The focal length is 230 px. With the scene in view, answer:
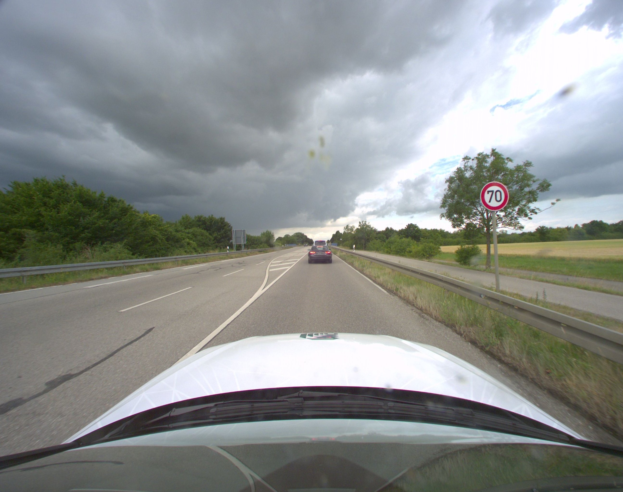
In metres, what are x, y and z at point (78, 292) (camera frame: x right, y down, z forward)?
(-7.83, 1.58, 7.68)

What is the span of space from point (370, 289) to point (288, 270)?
6799mm

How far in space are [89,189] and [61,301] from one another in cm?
1854

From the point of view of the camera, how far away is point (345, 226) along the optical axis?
6402cm

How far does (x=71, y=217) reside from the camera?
54.9ft

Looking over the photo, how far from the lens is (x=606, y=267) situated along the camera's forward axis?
50.9ft

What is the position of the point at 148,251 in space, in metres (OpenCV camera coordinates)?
(-15.27, 0.60, 21.33)

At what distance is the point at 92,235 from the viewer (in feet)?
58.0

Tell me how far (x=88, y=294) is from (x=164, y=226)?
27895 mm

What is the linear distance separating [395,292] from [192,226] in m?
46.1

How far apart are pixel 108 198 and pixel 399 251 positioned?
96.6 feet

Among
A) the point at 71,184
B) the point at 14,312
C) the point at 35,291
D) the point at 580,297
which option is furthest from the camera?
the point at 71,184

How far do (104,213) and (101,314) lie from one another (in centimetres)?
1925

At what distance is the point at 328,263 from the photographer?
57.9 feet

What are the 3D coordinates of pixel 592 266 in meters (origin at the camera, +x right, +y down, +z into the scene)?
(18.70, 1.48, 15.77)

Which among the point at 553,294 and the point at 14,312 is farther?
the point at 553,294

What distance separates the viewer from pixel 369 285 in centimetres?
824

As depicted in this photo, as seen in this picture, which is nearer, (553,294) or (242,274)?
(553,294)

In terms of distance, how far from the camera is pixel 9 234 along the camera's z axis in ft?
51.2

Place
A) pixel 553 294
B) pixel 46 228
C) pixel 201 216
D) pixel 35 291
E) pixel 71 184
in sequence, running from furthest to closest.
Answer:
pixel 201 216, pixel 71 184, pixel 46 228, pixel 35 291, pixel 553 294

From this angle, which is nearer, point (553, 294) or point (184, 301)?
point (184, 301)

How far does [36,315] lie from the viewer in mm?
5196

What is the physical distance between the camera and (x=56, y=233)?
16460 mm
